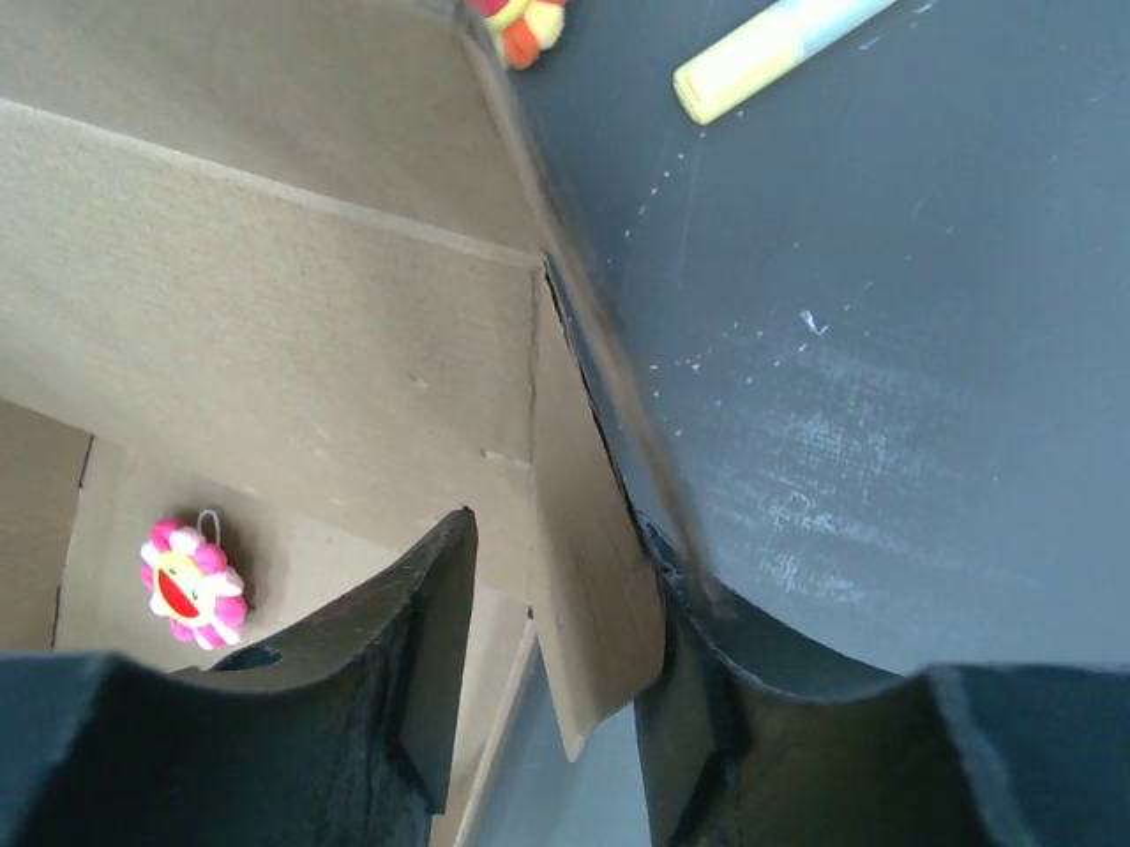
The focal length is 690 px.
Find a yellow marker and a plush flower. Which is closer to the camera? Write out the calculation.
Yellow marker: at (790, 30), depth ≈ 25.3 cm
Plush flower: at (198, 592), depth ≈ 32.9 cm
Comparison: 25.3 < 32.9
Answer: yellow marker
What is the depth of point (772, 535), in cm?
29.7
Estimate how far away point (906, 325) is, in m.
0.275
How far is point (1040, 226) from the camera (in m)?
0.260
